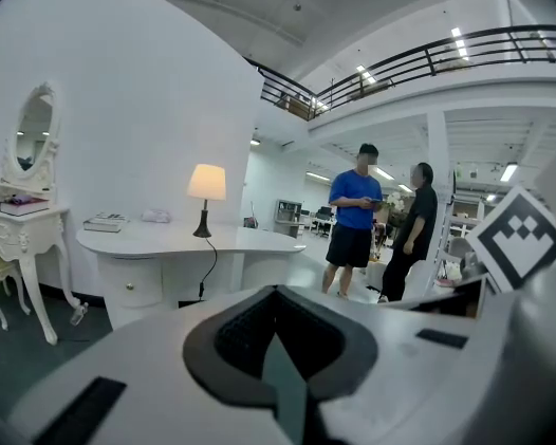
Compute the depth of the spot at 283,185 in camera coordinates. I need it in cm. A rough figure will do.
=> About 451cm from the camera.
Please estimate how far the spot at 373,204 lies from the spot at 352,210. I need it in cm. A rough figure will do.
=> I'd say 19cm.
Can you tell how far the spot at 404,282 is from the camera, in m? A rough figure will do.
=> It's about 1.44m away.
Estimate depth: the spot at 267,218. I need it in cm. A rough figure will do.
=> That's 444cm.
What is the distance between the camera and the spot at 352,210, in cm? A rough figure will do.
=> About 139cm.
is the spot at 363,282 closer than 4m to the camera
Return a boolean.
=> true
